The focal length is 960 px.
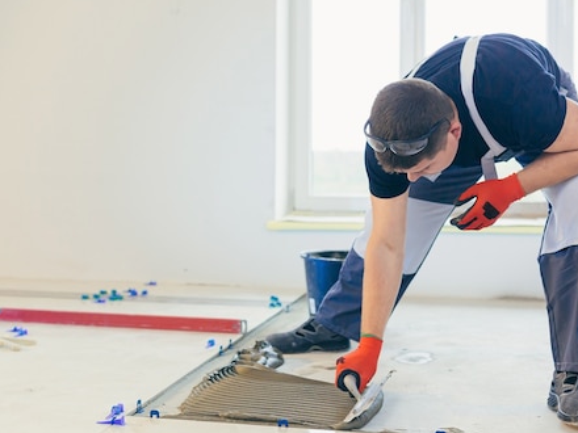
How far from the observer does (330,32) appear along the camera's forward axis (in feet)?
14.7

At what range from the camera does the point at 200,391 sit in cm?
234

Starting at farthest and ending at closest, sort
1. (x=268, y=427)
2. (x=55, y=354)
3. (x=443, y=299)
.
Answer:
(x=443, y=299), (x=55, y=354), (x=268, y=427)

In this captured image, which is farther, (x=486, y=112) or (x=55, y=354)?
(x=55, y=354)

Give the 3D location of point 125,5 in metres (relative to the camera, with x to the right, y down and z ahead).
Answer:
(-0.74, -0.96, 4.34)

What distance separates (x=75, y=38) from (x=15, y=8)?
0.33 metres

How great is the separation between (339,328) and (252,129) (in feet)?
5.65

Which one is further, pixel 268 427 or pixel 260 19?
pixel 260 19

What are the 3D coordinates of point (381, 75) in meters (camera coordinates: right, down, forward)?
(0.43, -0.65, 4.43)

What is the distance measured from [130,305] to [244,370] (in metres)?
1.32

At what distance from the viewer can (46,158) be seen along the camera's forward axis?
175 inches

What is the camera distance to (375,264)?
2.29 metres

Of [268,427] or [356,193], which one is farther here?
[356,193]

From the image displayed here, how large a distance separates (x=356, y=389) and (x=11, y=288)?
240 centimetres

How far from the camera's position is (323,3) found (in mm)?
4475

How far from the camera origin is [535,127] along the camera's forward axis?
6.88 ft

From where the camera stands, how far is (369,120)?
6.42 ft

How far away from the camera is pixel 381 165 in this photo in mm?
2027

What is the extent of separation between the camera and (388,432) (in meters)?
2.07

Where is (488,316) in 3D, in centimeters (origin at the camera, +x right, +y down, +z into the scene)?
(74, 38, 363)

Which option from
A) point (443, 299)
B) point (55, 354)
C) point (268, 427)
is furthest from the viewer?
point (443, 299)

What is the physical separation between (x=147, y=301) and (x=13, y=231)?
1.04 meters

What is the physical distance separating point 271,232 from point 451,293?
2.70ft
